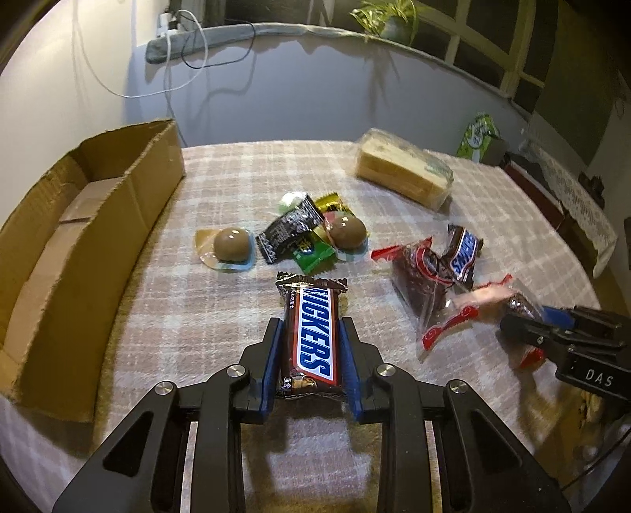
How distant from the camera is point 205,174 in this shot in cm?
22.6

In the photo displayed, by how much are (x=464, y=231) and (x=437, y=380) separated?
13.6 centimetres

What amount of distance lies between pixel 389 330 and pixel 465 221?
17.8cm

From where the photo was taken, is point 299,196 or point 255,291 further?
point 299,196

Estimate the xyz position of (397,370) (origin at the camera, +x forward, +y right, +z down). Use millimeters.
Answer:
(76, 31, 38)

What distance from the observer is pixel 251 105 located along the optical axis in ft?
1.87

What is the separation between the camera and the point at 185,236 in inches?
6.77

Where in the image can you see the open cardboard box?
[84, 245]

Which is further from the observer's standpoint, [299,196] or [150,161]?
[299,196]

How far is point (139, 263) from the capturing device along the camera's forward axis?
15.0 centimetres

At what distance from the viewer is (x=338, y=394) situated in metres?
0.09

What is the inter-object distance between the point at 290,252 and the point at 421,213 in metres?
0.14

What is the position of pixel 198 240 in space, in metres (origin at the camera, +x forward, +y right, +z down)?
(0.163, -0.082, -0.016)

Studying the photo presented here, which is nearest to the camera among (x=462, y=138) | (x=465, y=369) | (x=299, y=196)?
(x=465, y=369)

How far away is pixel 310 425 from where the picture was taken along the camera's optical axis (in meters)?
0.10

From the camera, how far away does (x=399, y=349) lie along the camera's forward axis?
135 millimetres

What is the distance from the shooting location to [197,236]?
0.16 meters

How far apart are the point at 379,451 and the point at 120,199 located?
0.687 ft
